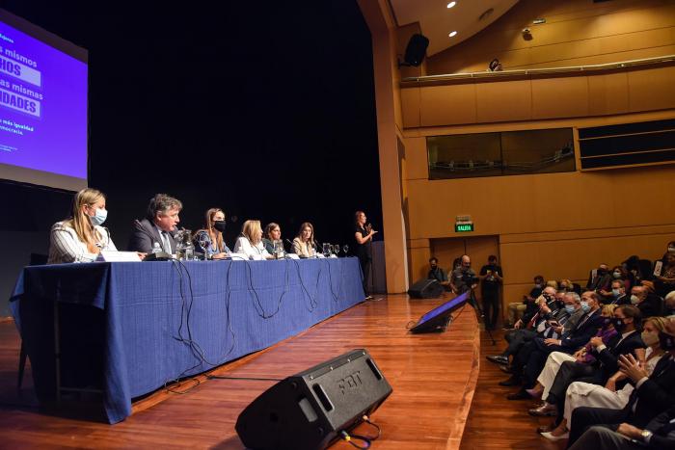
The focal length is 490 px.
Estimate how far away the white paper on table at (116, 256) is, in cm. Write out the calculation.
Edges: (96, 258), (141, 258)
Actual size ≈ 21.7 cm
Size in pixels = 141 − 96 = 45 px
Distance = focal length × actual size / size in pixels = 490 × 21.7 / 45 = 236.3 cm
